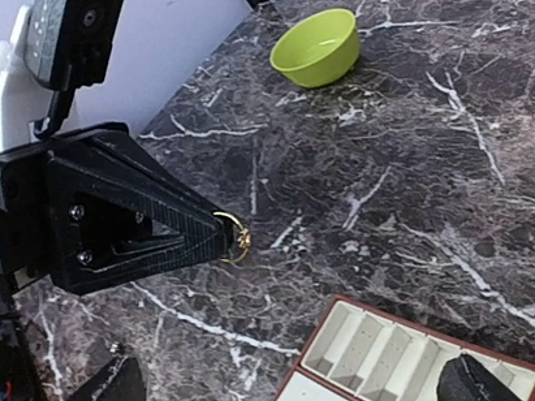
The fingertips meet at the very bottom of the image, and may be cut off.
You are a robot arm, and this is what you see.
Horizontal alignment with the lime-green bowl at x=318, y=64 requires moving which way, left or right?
Right
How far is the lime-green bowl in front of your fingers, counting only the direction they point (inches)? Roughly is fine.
16 inches
